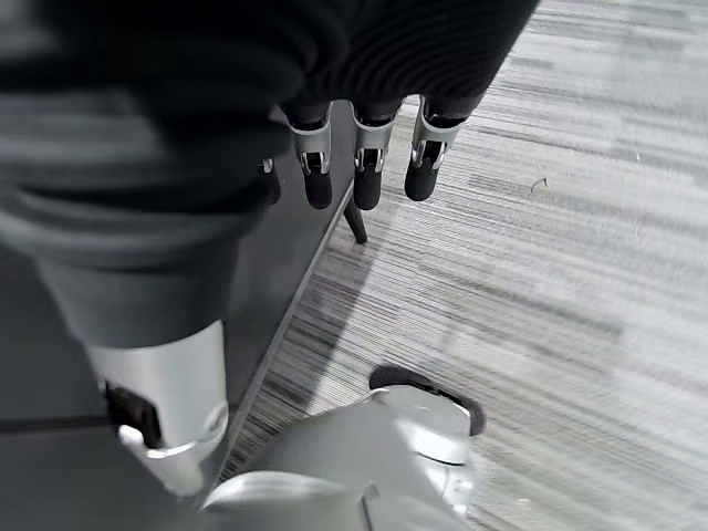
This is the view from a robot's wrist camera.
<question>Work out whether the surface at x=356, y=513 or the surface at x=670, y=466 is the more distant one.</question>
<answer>the surface at x=670, y=466</answer>
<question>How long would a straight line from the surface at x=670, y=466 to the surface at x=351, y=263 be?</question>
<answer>55 centimeters</answer>
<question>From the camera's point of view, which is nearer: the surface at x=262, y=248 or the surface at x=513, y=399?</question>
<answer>the surface at x=262, y=248</answer>
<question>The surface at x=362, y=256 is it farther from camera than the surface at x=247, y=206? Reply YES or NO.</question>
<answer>YES</answer>
